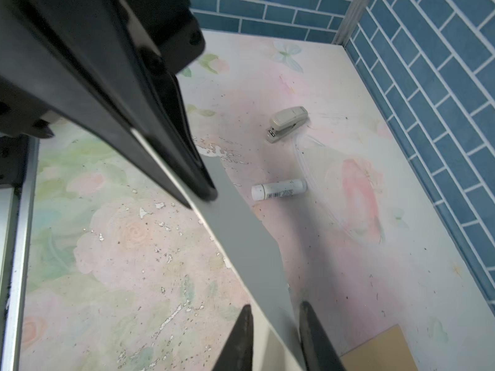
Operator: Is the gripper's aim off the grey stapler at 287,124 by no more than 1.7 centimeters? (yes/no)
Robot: No.
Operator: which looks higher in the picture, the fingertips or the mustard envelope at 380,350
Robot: In the picture, the fingertips appear higher than the mustard envelope at 380,350.
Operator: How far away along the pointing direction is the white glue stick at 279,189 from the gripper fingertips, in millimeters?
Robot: About 264 millimeters, forward only.
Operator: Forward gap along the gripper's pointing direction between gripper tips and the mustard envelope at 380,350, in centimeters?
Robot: Roughly 12.6 centimeters ahead of the tips.
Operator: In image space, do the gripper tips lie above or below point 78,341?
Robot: In the photo, the gripper tips are above point 78,341.
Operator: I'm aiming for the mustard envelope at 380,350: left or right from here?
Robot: right
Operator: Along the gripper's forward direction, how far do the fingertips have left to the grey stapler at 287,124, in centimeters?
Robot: Around 35.9 centimeters forward.
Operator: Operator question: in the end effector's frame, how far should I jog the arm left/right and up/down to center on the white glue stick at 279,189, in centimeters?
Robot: Move the gripper 1.3 centimeters to the right and 6.9 centimeters down.
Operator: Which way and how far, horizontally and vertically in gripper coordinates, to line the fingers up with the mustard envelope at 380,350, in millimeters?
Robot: Aligning the claw with the mustard envelope at 380,350 in the end effector's frame takes 169 millimeters to the right and 262 millimeters down.
